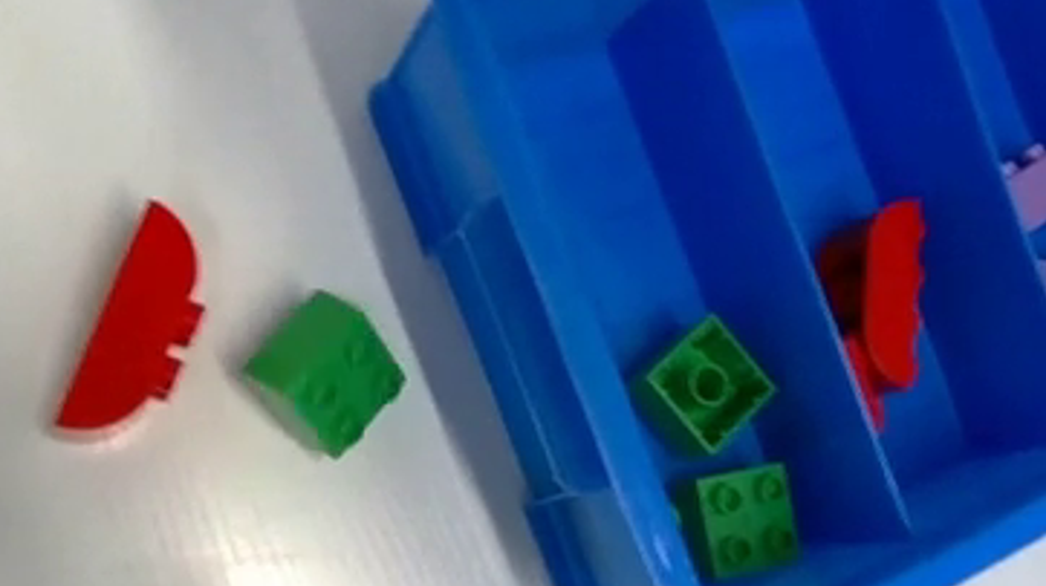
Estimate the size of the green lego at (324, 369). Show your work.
Actual span ≈ 3.5 cm
Edge pixels: (281, 325), (372, 417)
Span in pixels = √((372 - 281)² + (417 - 325)²) = 129 px
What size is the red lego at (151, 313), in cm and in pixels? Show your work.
Actual span ≈ 5.5 cm
Edge pixels: (102, 431), (186, 232)
Span in pixels = √((186 - 102)² + (431 - 232)²) = 216 px
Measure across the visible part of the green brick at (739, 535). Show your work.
Actual span ≈ 3.0 cm
Edge pixels: (728, 475), (747, 572)
Span in pixels = √((747 - 728)² + (572 - 475)²) = 99 px
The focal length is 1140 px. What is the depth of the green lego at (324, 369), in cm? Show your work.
Depth = focal length · actual span / span in pixels = 1140 · 3.5 / 129 = 30.9 cm
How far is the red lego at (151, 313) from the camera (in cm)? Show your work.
Depth = focal length · actual span / span in pixels = 1140 · 5.5 / 216 = 29.0 cm
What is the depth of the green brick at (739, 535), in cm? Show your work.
Depth = focal length · actual span / span in pixels = 1140 · 3.0 / 99 = 34.5 cm
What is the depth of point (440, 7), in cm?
26.6
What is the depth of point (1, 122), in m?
0.305
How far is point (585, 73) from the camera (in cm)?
36.4
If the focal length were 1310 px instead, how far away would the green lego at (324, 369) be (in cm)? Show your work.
Depth = focal length · actual span / span in pixels = 1310 · 3.5 / 129 = 35.5 cm
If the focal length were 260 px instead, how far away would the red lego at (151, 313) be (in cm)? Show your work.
Depth = focal length · actual span / span in pixels = 260 · 5.5 / 216 = 6.6 cm
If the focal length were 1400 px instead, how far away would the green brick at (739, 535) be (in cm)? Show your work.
Depth = focal length · actual span / span in pixels = 1400 · 3.0 / 99 = 42.4 cm
